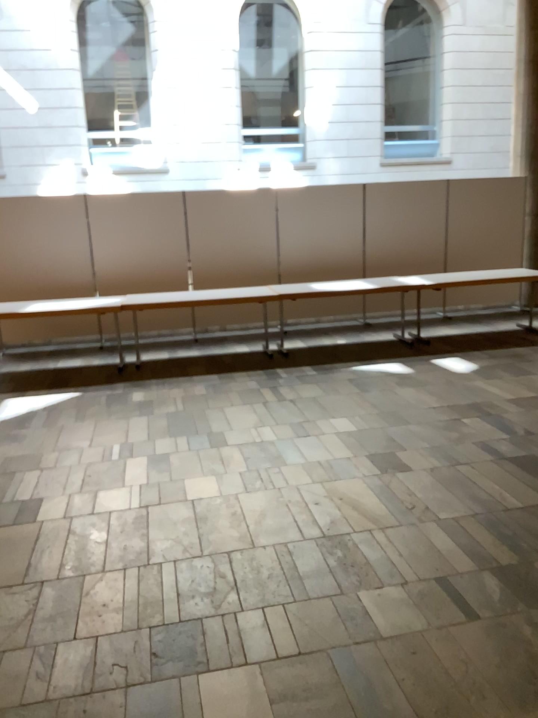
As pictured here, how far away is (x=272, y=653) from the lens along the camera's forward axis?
2189 mm

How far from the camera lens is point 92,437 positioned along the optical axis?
4.48m

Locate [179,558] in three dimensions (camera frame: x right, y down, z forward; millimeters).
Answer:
(-414, 969, 2820)

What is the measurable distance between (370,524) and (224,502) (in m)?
0.83

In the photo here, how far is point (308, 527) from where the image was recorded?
3.06m

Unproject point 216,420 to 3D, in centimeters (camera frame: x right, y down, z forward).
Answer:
(-41, 55, 473)

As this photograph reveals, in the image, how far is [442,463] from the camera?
3746 mm

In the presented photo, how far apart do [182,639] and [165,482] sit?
1445 mm

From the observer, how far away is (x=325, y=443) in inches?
164

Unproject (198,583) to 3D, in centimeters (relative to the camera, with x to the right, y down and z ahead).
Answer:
(-30, 101, 262)

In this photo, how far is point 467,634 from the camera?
7.35 ft

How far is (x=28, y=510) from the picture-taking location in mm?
3383

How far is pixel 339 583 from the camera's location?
258cm

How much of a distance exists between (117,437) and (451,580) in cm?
270

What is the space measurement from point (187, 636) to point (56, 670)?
48cm

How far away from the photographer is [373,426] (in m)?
4.43

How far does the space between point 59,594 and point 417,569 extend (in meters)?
1.56

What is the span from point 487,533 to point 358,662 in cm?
111
